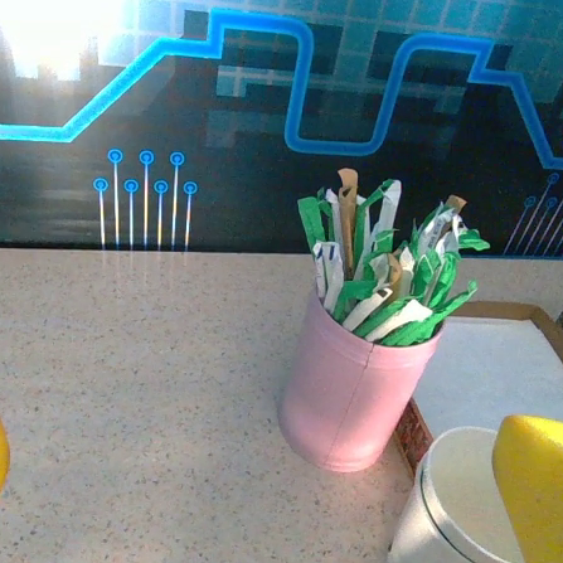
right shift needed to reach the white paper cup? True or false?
True

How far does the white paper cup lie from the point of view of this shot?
Estimated at 26.6cm.

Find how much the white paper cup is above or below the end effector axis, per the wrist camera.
That's 17.6cm down, gripper frame.

